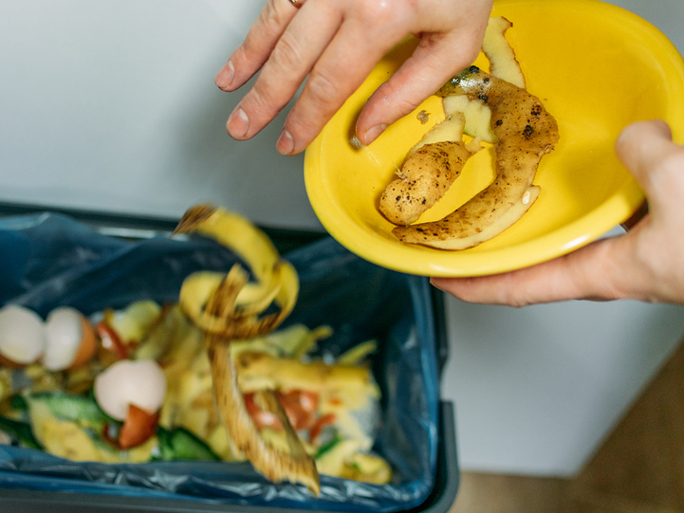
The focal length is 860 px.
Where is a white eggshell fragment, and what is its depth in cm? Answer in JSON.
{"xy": [130, 387], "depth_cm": 53.4}
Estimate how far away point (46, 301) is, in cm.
58.5
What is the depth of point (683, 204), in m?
0.355
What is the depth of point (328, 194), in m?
0.395
